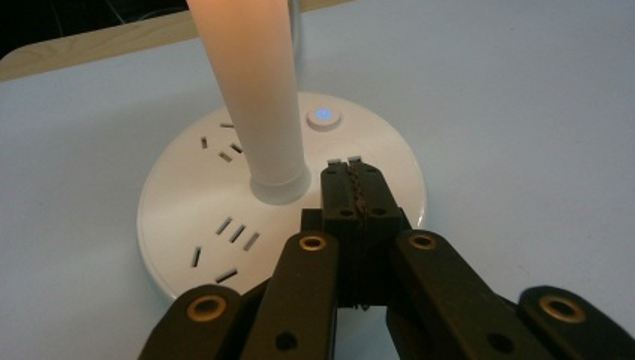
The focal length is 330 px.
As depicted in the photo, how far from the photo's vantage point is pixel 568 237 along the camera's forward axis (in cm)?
14.4

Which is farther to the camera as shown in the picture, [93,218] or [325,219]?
[93,218]

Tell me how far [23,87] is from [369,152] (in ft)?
0.82

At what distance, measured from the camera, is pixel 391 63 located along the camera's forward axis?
0.23 meters

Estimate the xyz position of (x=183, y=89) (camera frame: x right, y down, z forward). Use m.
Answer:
(-0.090, -0.061, 0.218)

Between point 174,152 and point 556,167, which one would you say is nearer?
point 174,152

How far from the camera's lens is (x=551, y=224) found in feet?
0.49

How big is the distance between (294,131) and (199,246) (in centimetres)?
5.3

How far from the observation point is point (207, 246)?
116mm

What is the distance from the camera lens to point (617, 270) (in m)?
0.14

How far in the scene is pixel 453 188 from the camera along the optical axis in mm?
162

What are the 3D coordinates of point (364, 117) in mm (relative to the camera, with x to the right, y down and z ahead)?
(22, -29, 152)

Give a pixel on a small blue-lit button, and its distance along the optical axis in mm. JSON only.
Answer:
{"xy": [322, 116], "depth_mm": 150}

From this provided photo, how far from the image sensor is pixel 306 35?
0.25 metres

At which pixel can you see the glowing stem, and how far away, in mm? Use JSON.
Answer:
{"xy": [255, 96], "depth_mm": 90}

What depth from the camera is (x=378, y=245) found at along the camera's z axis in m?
0.08

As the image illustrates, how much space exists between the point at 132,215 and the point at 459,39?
0.24 metres

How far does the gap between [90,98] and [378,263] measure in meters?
0.23

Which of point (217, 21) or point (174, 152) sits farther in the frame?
point (174, 152)
